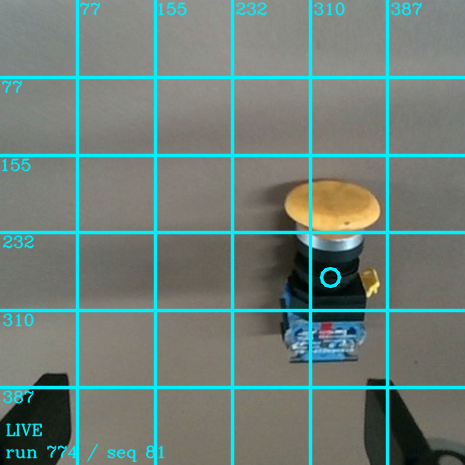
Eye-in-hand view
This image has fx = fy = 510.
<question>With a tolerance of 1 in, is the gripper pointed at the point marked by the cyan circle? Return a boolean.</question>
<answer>false</answer>
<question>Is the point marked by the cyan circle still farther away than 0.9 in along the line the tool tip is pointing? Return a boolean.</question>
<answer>true</answer>
